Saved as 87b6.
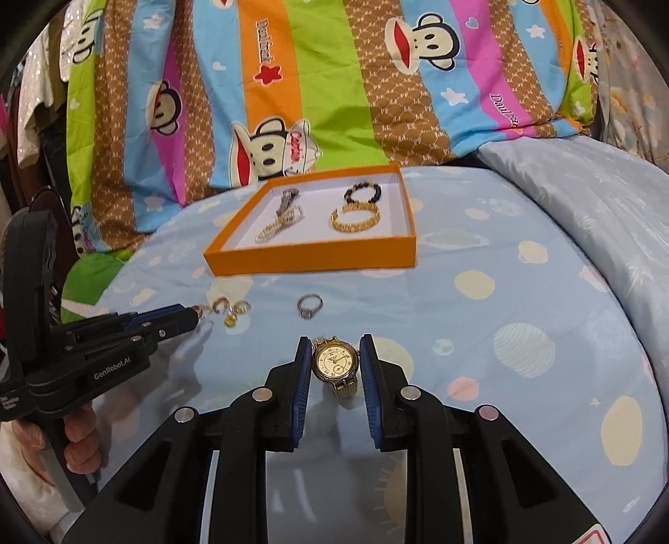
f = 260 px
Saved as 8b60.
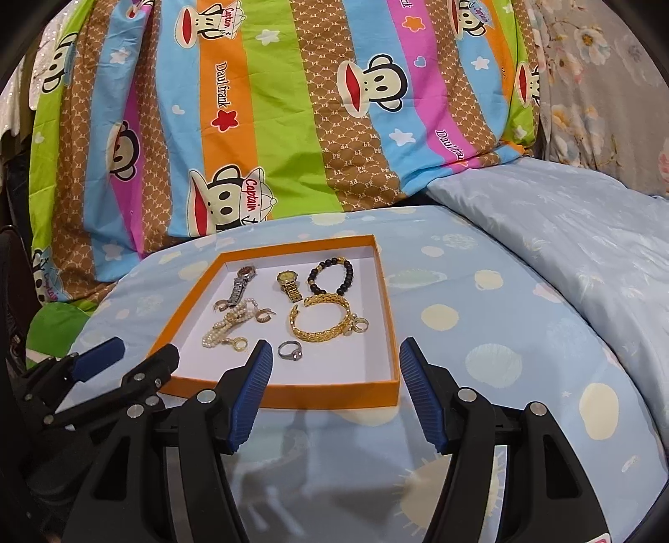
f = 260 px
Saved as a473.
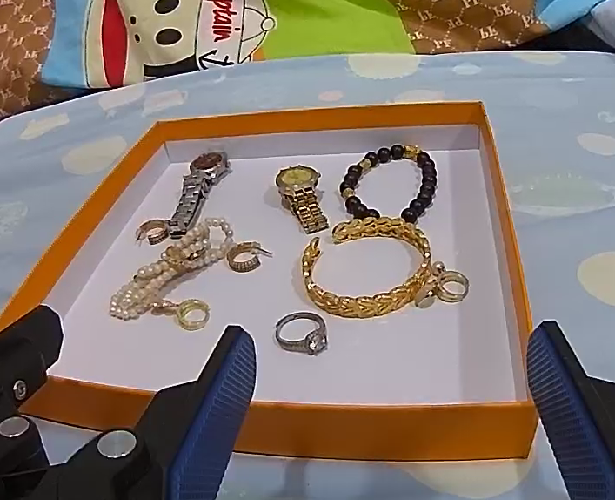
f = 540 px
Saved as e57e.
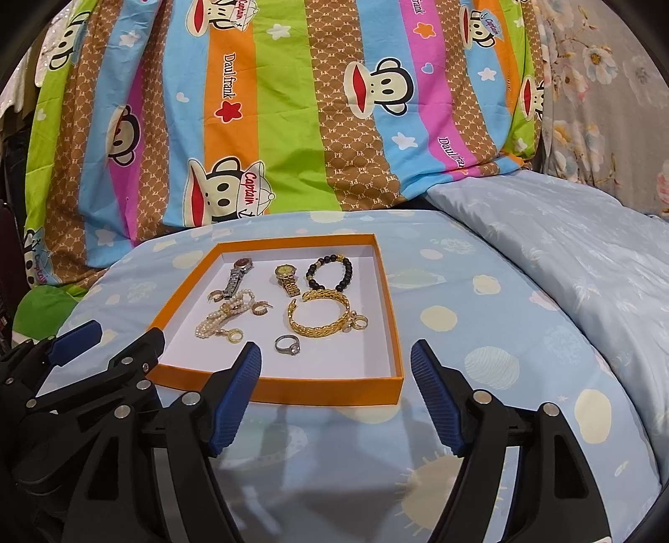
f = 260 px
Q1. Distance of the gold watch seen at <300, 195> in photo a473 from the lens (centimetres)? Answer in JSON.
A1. {"estimate_cm": 27.9}

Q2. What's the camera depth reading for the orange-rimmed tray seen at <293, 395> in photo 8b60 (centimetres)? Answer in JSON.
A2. {"estimate_cm": 15.3}

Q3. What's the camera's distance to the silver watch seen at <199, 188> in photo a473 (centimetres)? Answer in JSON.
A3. {"estimate_cm": 30.4}

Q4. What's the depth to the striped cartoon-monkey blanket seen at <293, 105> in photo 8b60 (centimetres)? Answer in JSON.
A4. {"estimate_cm": 52.1}

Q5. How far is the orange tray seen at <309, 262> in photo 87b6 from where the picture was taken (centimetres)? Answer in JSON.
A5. {"estimate_cm": 22.7}

